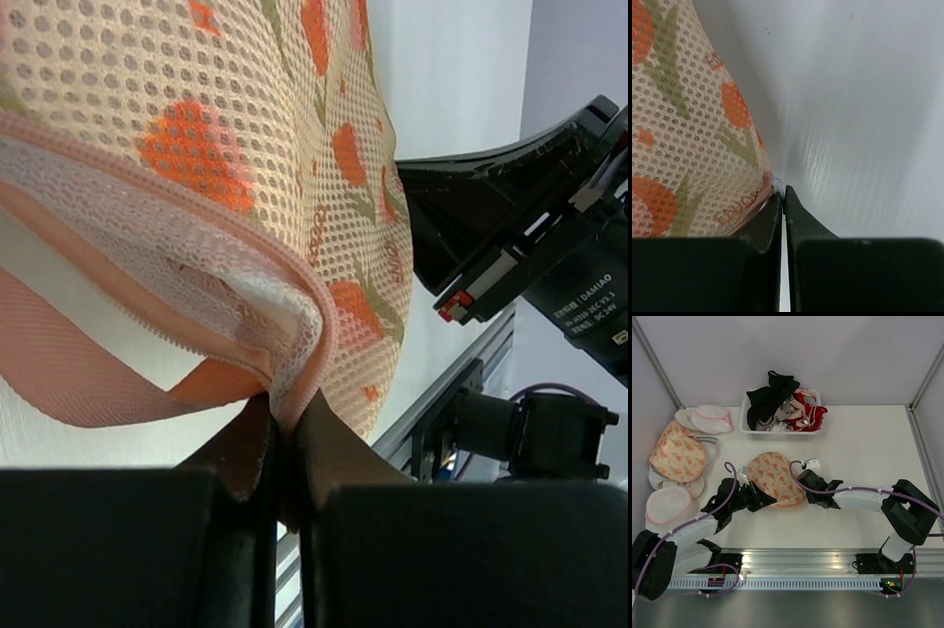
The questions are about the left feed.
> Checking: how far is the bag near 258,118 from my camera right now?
104 millimetres
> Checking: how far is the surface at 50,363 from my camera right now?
146 millimetres
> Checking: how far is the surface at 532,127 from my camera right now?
698 millimetres
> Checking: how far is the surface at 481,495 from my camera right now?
34 millimetres
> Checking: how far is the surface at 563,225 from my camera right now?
196 millimetres
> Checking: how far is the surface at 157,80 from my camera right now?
90 millimetres
